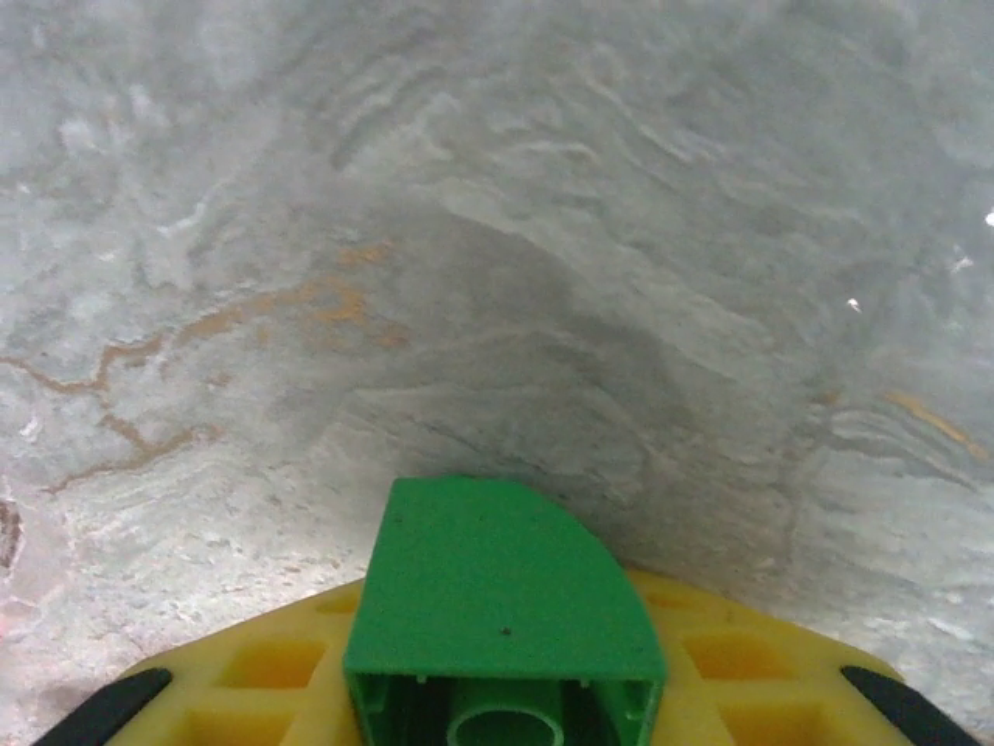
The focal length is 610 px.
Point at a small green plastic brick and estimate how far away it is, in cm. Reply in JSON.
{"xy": [502, 630], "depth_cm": 6.0}
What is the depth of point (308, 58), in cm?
6.5
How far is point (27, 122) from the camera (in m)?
0.077
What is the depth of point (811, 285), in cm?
6.5
